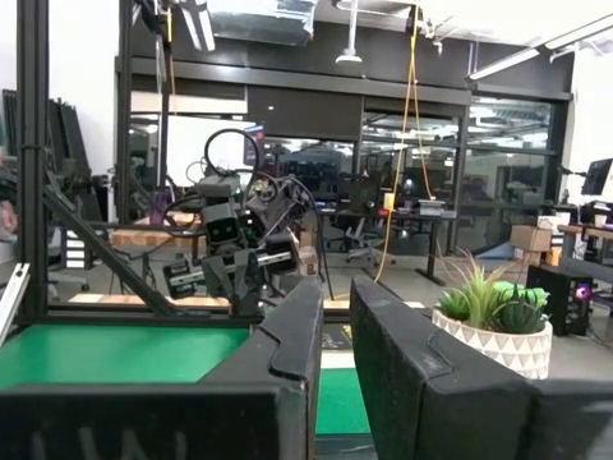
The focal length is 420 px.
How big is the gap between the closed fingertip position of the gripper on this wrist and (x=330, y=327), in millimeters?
643

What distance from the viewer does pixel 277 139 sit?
4.922 m

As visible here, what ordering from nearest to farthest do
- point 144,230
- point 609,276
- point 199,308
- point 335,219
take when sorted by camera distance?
point 199,308, point 144,230, point 609,276, point 335,219

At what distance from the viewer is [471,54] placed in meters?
4.970

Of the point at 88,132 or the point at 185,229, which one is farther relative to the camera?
the point at 88,132

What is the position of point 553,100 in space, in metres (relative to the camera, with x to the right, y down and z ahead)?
(3.076, -1.614, 5.162)

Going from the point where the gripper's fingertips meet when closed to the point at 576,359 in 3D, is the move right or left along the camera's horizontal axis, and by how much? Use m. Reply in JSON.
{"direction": "right", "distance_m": 1.838}

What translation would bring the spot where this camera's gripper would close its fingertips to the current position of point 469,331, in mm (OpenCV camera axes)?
(167, 92, 346)

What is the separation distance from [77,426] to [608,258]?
4.277 meters

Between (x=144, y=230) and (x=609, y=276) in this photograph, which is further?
(x=609, y=276)

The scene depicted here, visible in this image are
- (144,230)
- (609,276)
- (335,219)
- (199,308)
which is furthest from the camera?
(335,219)

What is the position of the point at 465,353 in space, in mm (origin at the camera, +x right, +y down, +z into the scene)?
(25, 20, 66)

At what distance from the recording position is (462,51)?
198.02 inches

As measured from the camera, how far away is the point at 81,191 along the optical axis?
203.5 cm

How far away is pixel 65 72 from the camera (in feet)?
11.432

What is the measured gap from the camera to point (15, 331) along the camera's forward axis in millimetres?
670

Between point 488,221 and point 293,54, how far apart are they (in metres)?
3.144

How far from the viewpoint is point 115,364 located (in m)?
0.575

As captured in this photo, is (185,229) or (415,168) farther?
(415,168)

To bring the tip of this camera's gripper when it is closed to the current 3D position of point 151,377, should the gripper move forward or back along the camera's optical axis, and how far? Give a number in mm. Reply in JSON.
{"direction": "forward", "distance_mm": 438}

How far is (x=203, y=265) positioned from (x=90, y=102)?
359.6cm

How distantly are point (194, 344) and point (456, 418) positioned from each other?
0.667m

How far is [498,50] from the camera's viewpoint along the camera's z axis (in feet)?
16.641

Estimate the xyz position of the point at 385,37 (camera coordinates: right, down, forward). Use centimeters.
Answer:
(93.1, -228.1, 493.3)

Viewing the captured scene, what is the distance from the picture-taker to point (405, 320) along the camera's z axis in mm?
79

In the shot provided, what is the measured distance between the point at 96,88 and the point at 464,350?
4.092 meters

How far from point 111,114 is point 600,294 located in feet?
14.238
